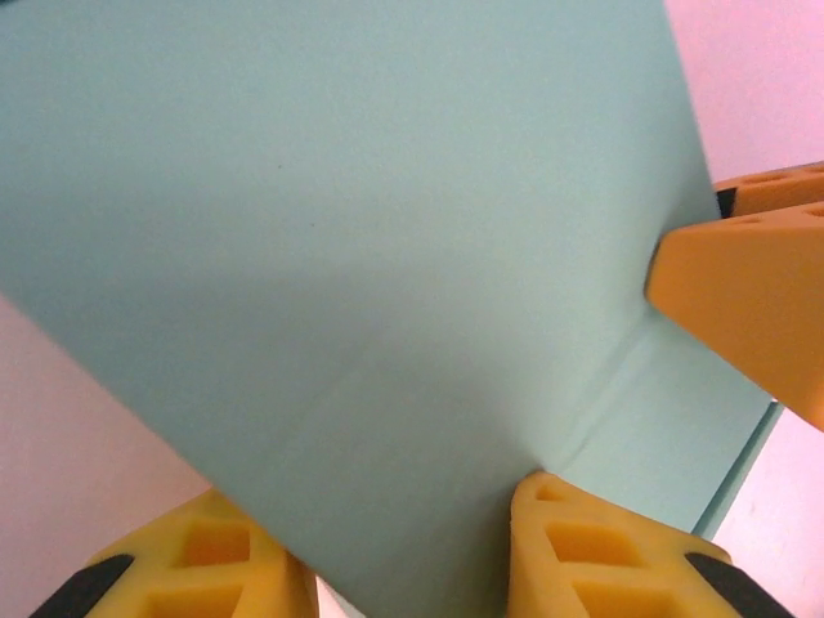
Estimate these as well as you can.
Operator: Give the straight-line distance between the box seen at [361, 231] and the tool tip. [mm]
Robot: 54 mm from the fingertips.
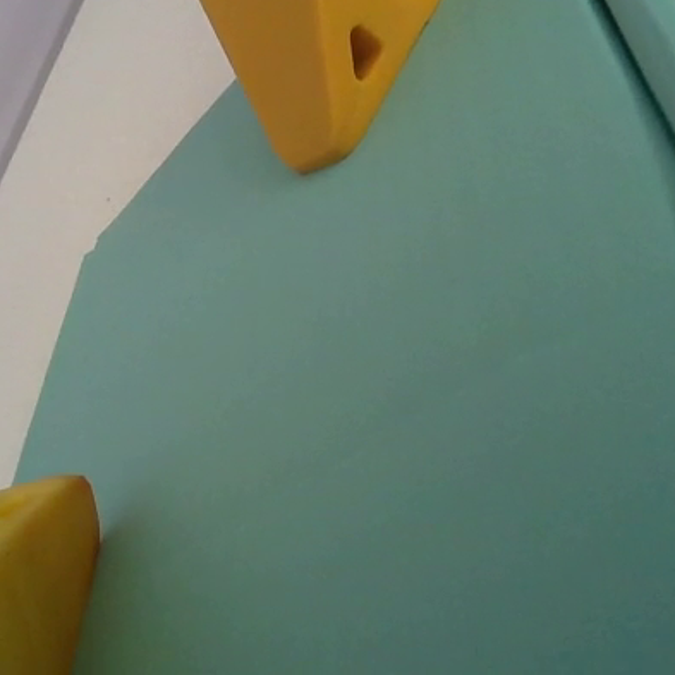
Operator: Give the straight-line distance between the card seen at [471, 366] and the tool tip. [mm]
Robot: 39 mm from the fingertips.
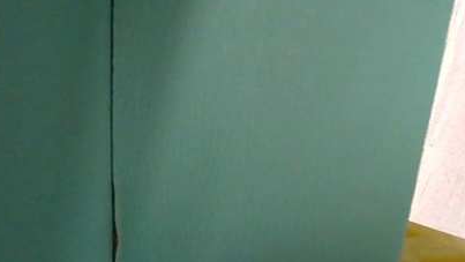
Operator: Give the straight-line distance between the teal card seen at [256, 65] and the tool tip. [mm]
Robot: 47 mm from the fingertips.
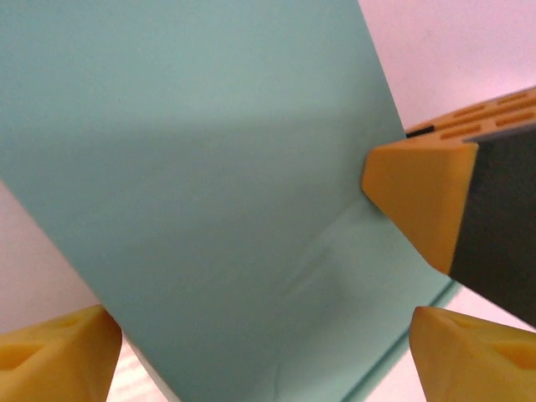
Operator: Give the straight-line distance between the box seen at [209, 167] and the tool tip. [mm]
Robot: 47 mm from the fingertips.
